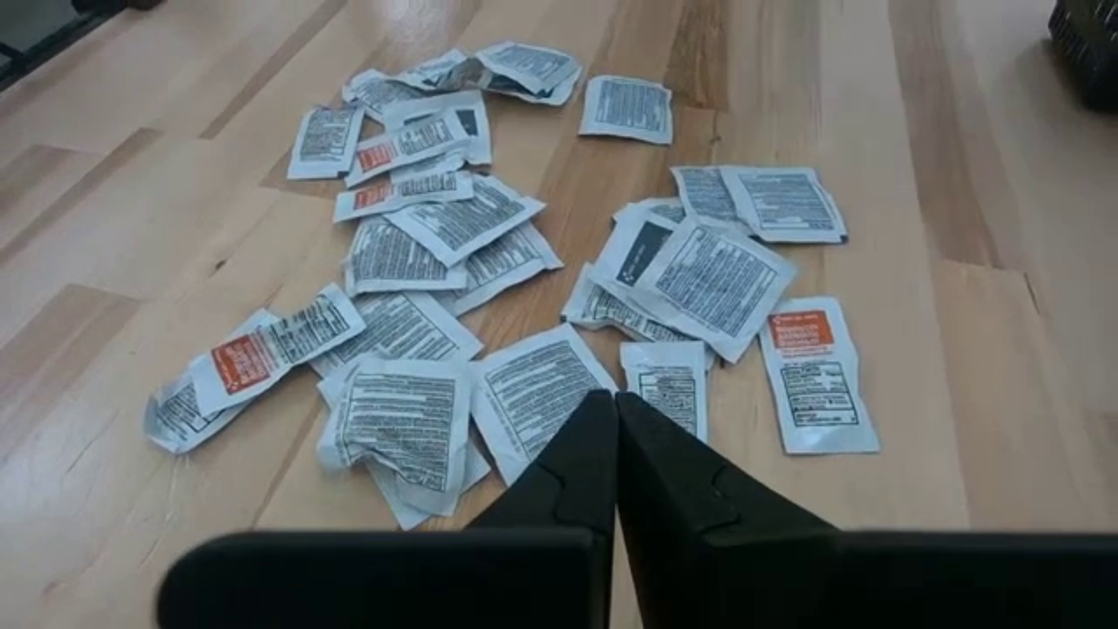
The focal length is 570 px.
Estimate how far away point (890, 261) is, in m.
0.241
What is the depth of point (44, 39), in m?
0.349
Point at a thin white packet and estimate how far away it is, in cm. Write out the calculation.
Location: (626, 107)
Edge pixels: (586, 103), (671, 114)
Apparent size = sqrt((671 - 586)^2 + (114 - 103)^2) = 86 px
Real size: about 4.6 cm
Distance from the camera = focal length * real size / apparent size = 570 * 4.6 / 86 = 30.5 cm
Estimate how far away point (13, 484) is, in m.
0.184
